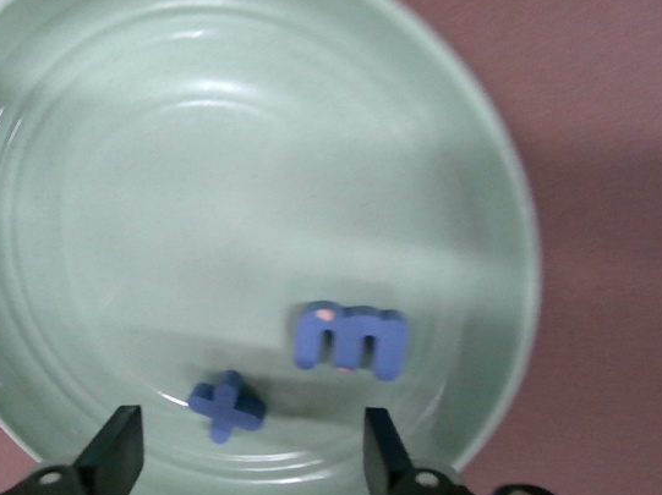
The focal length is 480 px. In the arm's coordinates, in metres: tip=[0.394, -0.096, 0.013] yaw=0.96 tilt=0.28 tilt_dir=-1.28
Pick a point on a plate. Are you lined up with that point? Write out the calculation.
Plate: at (131, 185)
Spot straight below the gripper: (256, 430)
Error right in the image ~ -0.043 m
Error up in the image ~ 0.087 m
Image right, in the arm's axes = (cos(yaw), sin(yaw)) = (cos(0.96), sin(0.96)) = (0.574, 0.819)
Image up, in the arm's axes = (-sin(yaw), cos(yaw)) = (-0.819, 0.574)
Move = error right * image right + error up * image up = -0.043 * (0.574, 0.819) + 0.087 * (-0.819, 0.574) = (-0.096, 0.015) m
New position = tip + move = (0.394, -0.096) + (-0.096, 0.015) = (0.298, -0.081) m
Distance to move = sqrt((-0.096)**2 + 0.015**2) = 0.097 m
Lined up (within 0.02 m)? 0.097 >= 0.02, so no
